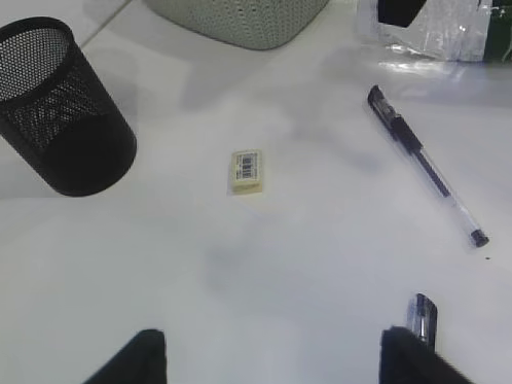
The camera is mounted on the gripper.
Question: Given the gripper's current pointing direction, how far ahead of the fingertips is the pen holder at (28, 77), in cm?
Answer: Around 29.2 cm to go.

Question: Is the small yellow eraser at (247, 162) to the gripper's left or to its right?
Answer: Left, judging by the image.

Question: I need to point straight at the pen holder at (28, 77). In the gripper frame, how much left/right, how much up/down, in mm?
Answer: It's 179 mm left and 43 mm up.

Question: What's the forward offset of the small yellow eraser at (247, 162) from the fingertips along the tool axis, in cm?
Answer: I'd say 27.1 cm.

